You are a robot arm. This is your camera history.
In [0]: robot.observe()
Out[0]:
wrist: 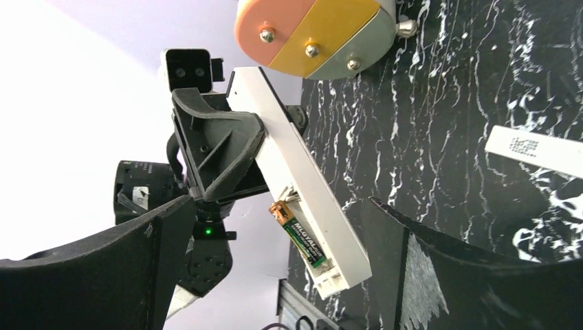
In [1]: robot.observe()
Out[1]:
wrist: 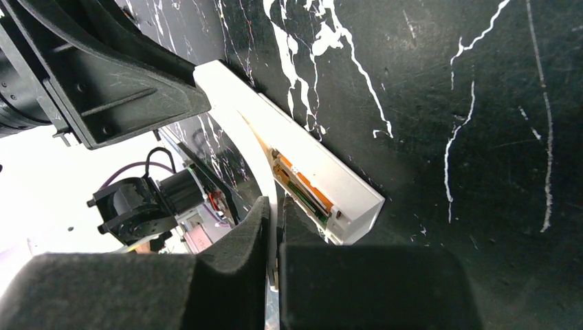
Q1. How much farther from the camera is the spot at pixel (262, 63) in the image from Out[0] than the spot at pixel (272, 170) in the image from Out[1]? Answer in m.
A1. 0.369 meters.

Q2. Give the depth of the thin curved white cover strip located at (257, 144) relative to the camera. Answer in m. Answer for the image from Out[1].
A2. Roughly 0.162 meters.

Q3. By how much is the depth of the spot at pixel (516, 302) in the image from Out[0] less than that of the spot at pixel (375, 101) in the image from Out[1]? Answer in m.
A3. 0.062 meters.

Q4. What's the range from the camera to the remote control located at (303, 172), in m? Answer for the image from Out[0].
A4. Roughly 0.167 meters.

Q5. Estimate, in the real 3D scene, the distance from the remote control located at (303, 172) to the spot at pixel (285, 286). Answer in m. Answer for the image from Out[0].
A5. Roughly 0.706 meters.

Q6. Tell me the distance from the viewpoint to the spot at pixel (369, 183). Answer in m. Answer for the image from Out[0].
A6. Roughly 0.510 meters.

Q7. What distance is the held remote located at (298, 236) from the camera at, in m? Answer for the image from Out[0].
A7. Roughly 0.165 meters.

